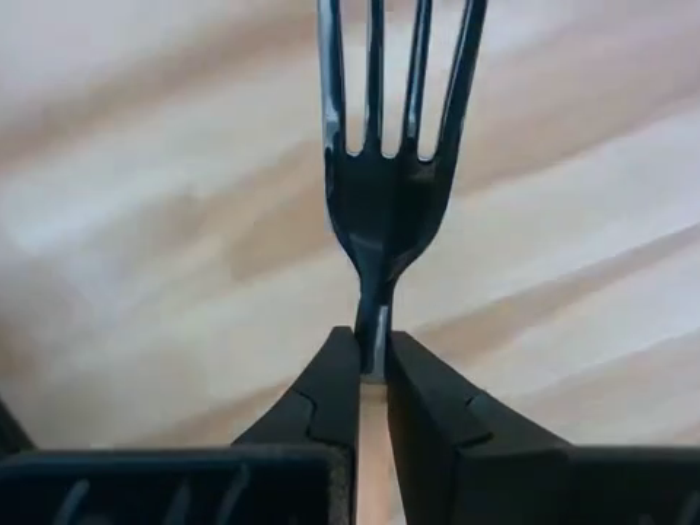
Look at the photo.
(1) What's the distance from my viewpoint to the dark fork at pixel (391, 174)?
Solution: 3.6 inches
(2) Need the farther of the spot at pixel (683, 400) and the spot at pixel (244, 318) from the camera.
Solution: the spot at pixel (683, 400)
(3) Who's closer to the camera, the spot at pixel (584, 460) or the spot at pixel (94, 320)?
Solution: the spot at pixel (584, 460)
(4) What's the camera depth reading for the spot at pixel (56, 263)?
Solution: 6.7 inches
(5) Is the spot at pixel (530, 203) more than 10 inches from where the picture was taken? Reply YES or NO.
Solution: NO
